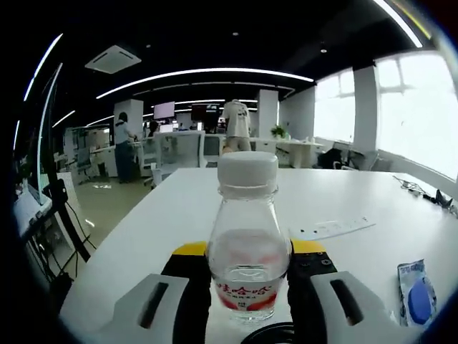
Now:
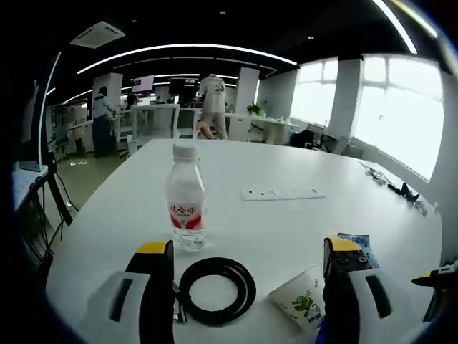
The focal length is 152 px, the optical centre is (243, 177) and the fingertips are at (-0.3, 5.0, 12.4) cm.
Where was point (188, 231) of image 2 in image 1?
[249, 312]
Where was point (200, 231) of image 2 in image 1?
[267, 310]
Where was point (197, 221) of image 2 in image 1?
[268, 301]
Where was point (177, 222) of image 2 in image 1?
[230, 304]
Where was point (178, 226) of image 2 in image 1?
[232, 307]
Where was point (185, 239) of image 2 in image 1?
[241, 314]
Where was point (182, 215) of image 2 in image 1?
[243, 297]
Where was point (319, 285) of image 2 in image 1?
out of view
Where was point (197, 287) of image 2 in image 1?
out of view
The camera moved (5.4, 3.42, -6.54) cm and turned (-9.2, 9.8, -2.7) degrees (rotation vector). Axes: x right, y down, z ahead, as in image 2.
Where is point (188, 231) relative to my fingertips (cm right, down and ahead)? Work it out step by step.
In image 1: (249, 312)
Lens distortion: too large to triangulate
Estimated depth ≈ 19.2 cm
Right of the camera ≈ -7.7 cm
Down from the camera ≈ 7.5 cm
Offset = (right, down, depth) − fingertips = (-7.7, 7.5, 19.2) − (-0.3, 5.0, 12.4) = (-7.4, 2.5, 6.8) cm
Between the fingers? no
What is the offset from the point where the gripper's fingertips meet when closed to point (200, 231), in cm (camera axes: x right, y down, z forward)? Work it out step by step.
In image 1: (267, 310)
Lens distortion: too large to triangulate
Estimated depth ≈ 20.2 cm
Right of the camera ≈ -6.3 cm
Down from the camera ≈ 7.9 cm
Offset = (right, down, depth) − fingertips = (-6.3, 7.9, 20.2) − (-0.3, 5.0, 12.4) = (-6.0, 2.9, 7.8) cm
Between the fingers? no
